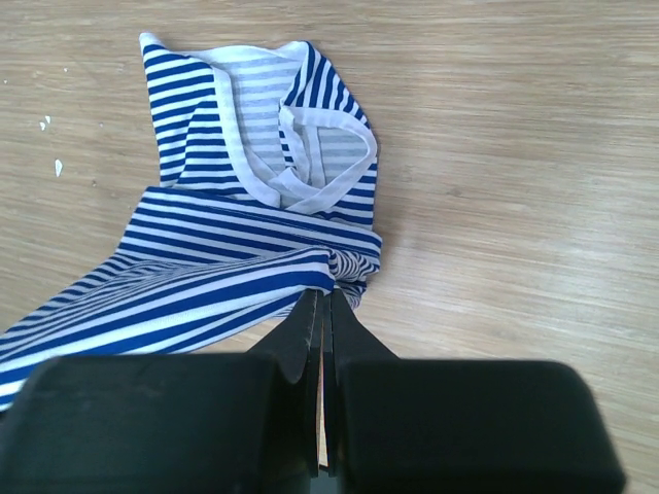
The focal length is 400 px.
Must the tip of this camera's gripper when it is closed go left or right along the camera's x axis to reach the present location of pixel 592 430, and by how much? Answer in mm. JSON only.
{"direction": "right", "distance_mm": 23}

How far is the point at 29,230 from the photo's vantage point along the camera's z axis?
0.415m

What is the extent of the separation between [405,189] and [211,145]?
15.0cm

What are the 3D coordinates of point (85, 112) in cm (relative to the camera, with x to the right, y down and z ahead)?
(-22.1, -12.1, 36.0)

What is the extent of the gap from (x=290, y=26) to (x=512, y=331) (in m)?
0.261

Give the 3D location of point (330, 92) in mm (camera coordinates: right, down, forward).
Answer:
(-1, -105, 274)

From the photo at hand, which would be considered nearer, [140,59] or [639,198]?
[639,198]

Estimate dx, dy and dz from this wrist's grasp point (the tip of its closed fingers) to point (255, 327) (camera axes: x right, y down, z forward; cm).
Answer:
(-6.2, 5.1, 19.5)

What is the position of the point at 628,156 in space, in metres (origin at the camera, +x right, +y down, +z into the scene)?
(0.172, -0.052, 0.230)

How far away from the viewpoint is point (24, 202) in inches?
16.13

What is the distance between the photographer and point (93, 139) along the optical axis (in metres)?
0.363

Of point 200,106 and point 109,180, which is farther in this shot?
point 109,180

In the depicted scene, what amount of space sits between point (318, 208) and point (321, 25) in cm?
12.5

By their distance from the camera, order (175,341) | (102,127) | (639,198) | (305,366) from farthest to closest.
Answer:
(102,127)
(639,198)
(175,341)
(305,366)

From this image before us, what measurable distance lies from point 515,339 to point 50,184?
1.429 ft

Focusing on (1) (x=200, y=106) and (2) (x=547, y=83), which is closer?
(2) (x=547, y=83)

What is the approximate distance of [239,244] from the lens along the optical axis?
0.294m

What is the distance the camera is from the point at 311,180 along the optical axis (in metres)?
0.285

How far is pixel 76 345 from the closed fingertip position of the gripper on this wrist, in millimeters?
113

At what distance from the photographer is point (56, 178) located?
15.26 inches

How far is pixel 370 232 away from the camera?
28.0cm

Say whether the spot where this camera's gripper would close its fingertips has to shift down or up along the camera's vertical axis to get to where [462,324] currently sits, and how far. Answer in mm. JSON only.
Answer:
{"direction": "down", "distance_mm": 37}

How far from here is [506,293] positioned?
26.8cm

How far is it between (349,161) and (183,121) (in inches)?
5.40

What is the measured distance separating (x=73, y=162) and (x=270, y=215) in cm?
22.3

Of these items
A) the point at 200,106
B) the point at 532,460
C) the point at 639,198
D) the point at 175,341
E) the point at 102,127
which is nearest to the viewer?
the point at 532,460

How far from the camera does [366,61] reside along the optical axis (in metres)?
0.269
